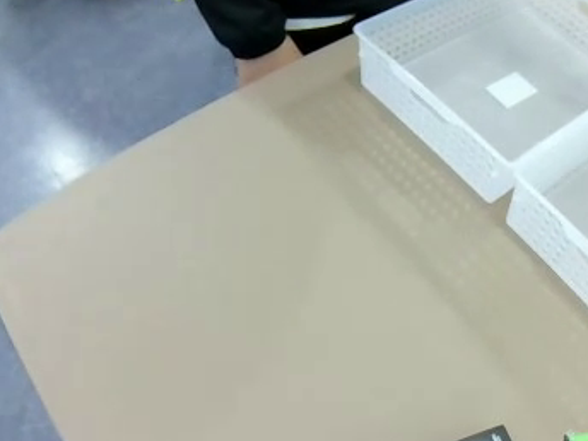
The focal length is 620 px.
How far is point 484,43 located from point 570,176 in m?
0.202

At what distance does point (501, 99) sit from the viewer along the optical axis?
63.4 cm

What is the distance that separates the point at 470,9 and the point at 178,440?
545mm

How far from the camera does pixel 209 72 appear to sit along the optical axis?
6.448 ft

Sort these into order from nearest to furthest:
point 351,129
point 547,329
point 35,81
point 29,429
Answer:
point 547,329, point 351,129, point 29,429, point 35,81

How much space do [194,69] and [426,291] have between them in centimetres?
162.9

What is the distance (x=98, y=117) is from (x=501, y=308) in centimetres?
165.9

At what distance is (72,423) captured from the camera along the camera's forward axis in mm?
458

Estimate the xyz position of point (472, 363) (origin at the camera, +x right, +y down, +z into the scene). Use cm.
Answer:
(14.4, 11.5, 47.9)

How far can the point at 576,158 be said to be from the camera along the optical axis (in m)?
0.560

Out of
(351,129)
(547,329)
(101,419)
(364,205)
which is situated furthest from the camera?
(351,129)

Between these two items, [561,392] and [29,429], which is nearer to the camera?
[561,392]

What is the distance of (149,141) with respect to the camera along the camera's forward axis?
0.610 m

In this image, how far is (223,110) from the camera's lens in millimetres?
630

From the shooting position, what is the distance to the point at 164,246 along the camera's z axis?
0.544 metres

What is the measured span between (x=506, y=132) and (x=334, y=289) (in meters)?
0.255

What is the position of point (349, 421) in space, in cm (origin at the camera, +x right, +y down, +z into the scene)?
(4.2, 15.3, 45.7)

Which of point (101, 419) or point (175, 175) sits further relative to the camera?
point (175, 175)

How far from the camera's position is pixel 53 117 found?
191.7 cm

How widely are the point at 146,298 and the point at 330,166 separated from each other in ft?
0.690

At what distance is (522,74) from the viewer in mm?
656

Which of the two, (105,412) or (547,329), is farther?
(547,329)

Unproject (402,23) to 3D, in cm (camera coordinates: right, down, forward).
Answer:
(10.9, -20.6, 61.5)
